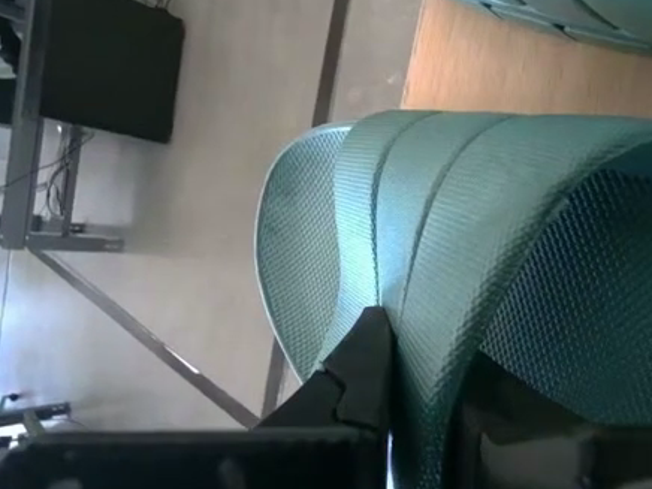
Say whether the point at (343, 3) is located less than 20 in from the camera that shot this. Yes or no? no
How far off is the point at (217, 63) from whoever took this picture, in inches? The estimated depth of the point at (217, 63) from the camera is 77.3 in.
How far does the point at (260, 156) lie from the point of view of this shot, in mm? Along the camera's viewing axis, the point at (260, 156) is 1733 mm out.
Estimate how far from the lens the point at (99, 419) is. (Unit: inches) Measured from the camera, the point at (99, 419) is 105.6 in away.
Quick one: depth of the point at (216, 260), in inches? From where the picture was taken, the point at (216, 260) is about 76.0 in away.
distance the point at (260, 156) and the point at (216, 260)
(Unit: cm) The 3D distance between the point at (260, 156) and the point at (216, 260) comes to 47.2 cm.
